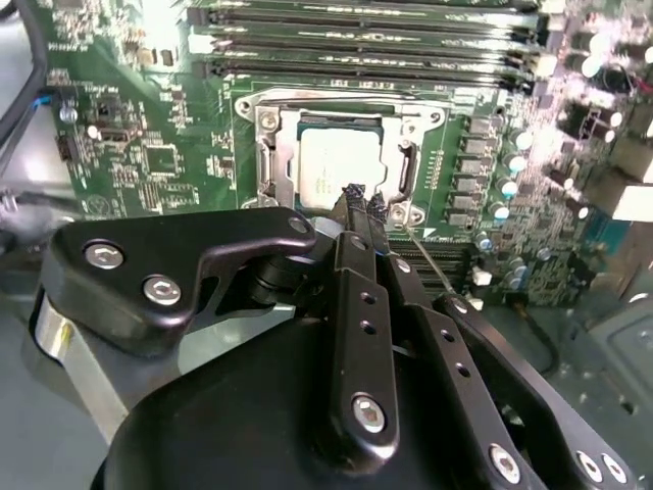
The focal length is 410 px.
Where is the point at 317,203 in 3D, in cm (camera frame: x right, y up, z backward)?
(-0.4, 2.1, -21.5)

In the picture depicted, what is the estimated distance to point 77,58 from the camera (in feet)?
0.609

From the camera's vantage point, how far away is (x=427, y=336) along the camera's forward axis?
3.56 inches

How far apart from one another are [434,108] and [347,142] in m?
0.045

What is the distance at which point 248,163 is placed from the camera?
0.697 feet

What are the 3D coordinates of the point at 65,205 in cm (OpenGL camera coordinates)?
(-15.6, 2.2, -24.1)

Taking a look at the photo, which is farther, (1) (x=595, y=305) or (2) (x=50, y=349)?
(1) (x=595, y=305)

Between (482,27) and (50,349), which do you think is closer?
(50,349)

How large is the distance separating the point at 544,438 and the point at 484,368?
0.071 feet

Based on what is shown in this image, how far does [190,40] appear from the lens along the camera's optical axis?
0.166 metres

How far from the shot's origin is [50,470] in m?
0.164

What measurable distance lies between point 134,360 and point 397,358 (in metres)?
0.053

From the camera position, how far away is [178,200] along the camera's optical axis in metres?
0.223

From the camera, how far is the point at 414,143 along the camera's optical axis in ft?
0.666

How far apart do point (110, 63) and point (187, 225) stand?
14.3 centimetres

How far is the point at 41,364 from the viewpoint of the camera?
0.258ft

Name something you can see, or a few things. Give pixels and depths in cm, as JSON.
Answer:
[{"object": "silver cpu cover", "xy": [267, 155], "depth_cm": 20.4}, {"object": "thin metal lever rod", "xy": [434, 265], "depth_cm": 24.0}]

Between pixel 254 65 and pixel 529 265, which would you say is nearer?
pixel 254 65
